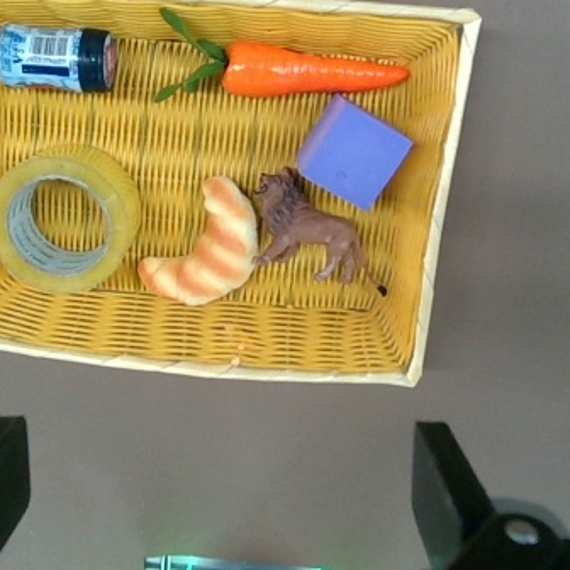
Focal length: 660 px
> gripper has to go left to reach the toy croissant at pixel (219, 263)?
Yes.
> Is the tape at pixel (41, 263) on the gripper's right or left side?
left
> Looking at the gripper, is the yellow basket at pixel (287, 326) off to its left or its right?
right
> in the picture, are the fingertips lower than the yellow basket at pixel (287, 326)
Yes.
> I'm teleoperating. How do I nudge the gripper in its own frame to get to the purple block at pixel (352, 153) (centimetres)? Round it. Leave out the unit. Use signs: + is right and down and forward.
(7, -5, 32)
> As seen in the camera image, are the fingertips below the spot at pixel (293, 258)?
Yes.
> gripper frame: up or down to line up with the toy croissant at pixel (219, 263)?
down
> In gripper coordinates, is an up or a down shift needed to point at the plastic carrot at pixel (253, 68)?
up
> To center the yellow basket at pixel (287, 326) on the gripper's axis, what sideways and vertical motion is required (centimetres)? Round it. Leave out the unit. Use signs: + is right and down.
(3, 9)
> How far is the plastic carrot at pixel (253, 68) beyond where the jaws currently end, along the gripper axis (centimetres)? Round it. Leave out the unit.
34
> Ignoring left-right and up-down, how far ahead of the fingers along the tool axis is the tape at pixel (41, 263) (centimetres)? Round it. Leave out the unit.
36
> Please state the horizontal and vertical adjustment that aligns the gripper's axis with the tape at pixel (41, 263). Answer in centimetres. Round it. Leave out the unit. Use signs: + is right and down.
(-17, 4)
